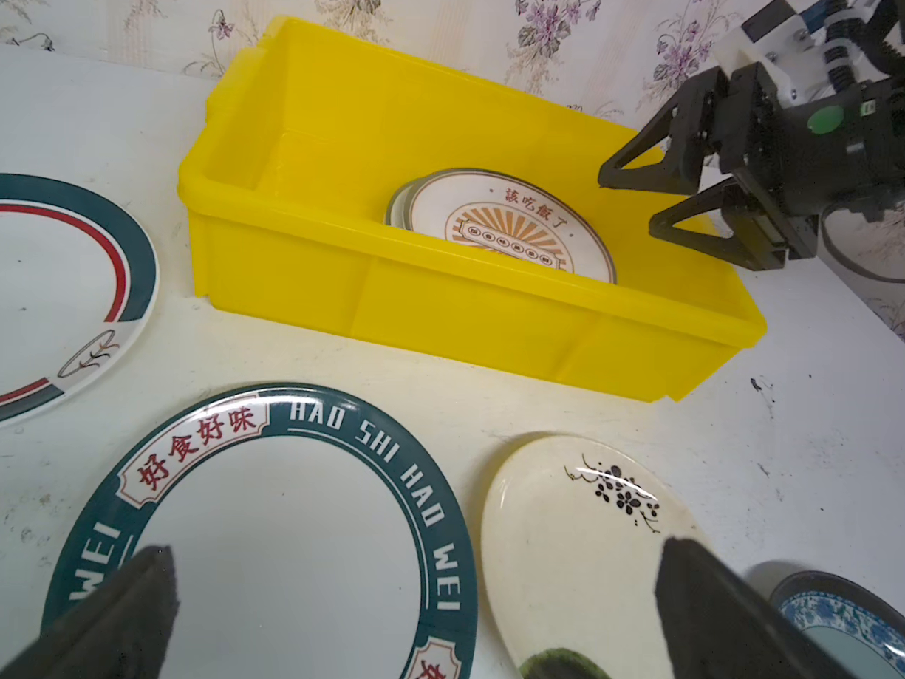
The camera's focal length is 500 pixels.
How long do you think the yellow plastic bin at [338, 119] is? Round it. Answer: 14 inches.
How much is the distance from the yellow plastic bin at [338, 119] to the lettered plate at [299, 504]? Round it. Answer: 13 inches.
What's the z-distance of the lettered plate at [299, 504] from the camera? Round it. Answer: 10 inches.
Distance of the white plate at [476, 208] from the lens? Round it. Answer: 17 inches.
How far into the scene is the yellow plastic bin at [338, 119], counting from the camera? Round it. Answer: 18 inches.
